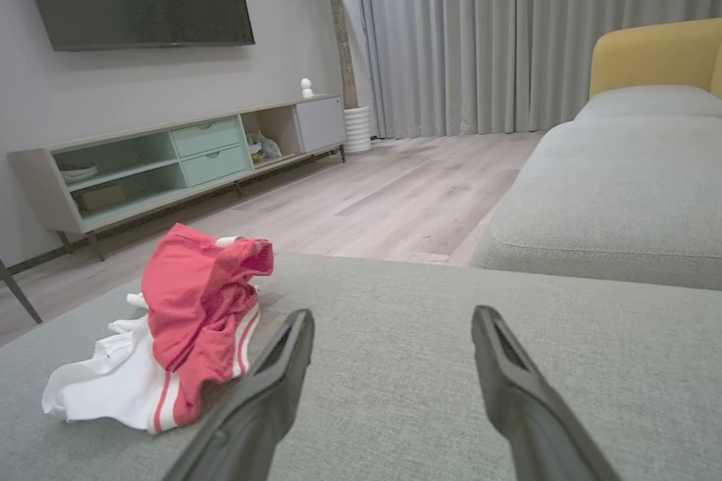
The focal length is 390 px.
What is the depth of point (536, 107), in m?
3.203
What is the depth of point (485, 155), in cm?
266.0
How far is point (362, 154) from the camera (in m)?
3.262
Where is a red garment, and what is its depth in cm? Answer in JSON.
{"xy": [225, 307], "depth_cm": 31.1}
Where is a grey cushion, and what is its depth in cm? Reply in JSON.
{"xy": [653, 200], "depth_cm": 54.7}
